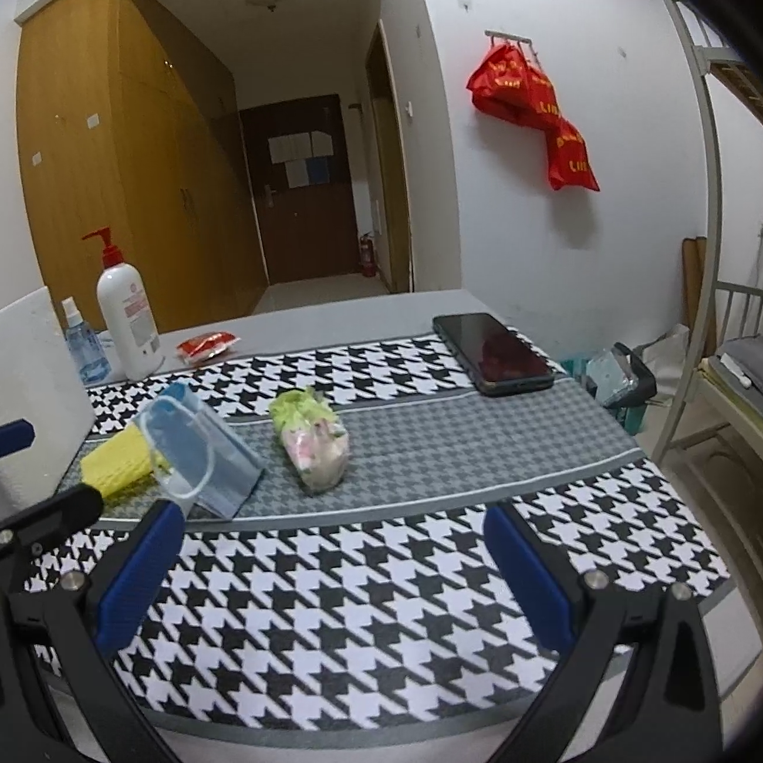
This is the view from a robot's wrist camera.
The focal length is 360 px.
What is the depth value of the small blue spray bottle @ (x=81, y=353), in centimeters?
42.3 centimeters
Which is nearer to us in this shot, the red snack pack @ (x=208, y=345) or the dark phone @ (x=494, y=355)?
the dark phone
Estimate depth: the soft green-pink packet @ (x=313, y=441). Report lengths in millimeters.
223 millimeters
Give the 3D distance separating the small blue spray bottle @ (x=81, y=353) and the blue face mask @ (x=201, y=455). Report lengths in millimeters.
387 millimeters
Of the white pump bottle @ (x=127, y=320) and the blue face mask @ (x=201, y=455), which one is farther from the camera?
the white pump bottle
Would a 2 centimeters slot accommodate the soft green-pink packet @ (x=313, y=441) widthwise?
no
